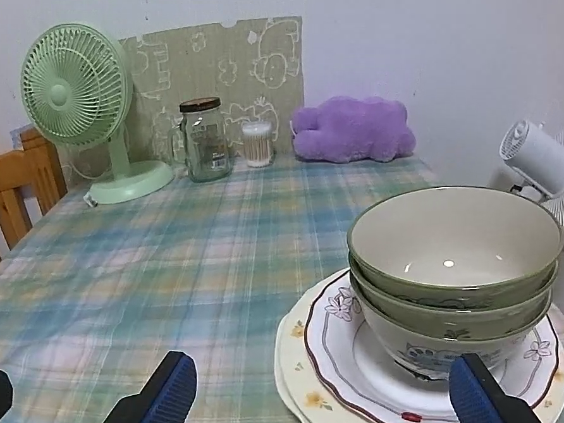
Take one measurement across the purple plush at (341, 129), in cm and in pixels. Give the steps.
Real size ≈ 23.0 cm
Endpoints: (291, 129), (411, 129)
Apparent size = 411 - 291 = 120 px
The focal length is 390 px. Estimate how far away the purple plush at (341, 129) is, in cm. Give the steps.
Depth = focal length * real size / apparent size = 390 * 23.0 / 120 = 74.8 cm
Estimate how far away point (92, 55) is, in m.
0.444
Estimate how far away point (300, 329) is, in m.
0.276
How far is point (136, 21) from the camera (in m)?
0.603
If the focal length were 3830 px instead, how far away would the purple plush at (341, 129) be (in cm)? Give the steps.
Depth = focal length * real size / apparent size = 3830 * 23.0 / 120 = 734.1 cm
